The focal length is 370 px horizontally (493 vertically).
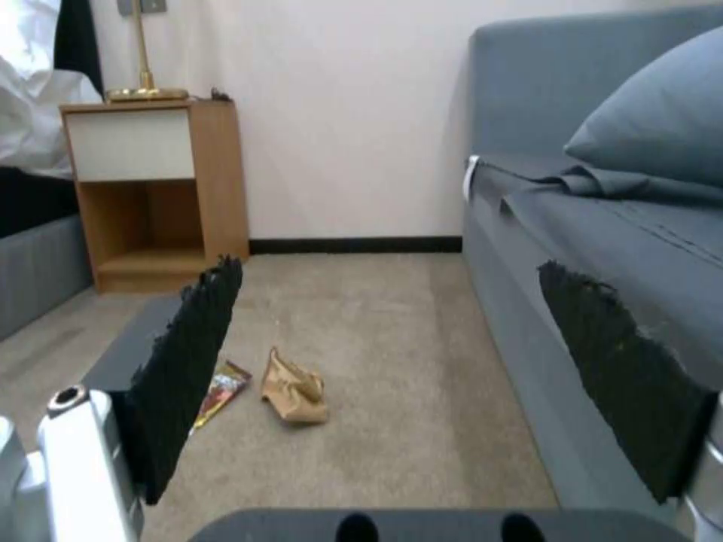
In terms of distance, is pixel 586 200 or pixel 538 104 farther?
pixel 538 104

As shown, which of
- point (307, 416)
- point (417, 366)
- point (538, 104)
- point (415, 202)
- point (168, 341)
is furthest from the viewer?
point (415, 202)

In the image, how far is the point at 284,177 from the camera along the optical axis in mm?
1377

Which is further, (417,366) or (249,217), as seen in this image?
(249,217)

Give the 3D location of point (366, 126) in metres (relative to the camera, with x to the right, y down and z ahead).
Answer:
(0.013, -0.391, 1.307)

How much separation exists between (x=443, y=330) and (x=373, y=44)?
0.786 metres

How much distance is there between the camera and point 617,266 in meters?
0.350

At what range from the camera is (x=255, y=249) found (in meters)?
1.441

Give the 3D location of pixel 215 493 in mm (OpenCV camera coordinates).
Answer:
(-219, 246, 543)

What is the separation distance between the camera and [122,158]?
1.061 meters

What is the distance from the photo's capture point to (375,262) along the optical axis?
1321mm

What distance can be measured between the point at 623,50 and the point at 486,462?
3.328ft

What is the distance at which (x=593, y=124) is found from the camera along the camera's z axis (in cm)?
59.8

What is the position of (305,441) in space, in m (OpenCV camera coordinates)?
(-0.098, 0.216, 0.625)

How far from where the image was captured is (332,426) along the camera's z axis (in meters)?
0.650

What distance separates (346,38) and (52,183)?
989 mm

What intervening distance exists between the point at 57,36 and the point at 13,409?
3.273ft

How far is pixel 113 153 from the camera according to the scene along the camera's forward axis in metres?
1.060

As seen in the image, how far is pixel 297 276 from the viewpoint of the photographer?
1.228 m

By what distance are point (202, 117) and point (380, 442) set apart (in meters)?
0.896

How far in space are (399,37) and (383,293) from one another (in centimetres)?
66.1

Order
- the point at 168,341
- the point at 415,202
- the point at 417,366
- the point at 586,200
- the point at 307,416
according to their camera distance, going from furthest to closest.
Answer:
the point at 415,202 > the point at 417,366 > the point at 307,416 > the point at 586,200 > the point at 168,341

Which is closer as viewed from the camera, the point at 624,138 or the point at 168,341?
the point at 168,341
